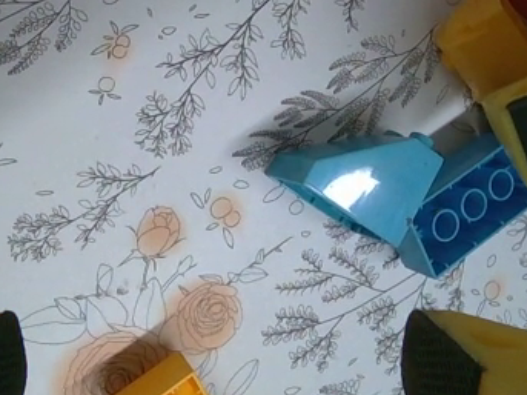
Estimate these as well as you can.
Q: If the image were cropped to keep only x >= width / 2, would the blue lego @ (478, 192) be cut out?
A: No.
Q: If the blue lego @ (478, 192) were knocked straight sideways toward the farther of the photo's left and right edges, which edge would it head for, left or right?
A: Left.
